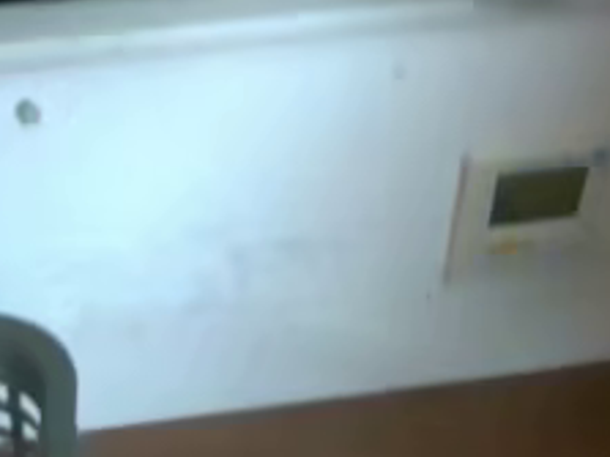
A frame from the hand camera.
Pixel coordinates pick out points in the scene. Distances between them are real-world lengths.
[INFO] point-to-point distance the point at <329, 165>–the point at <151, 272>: 16.8cm.
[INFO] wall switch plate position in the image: <537, 206>
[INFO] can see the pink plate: 0.
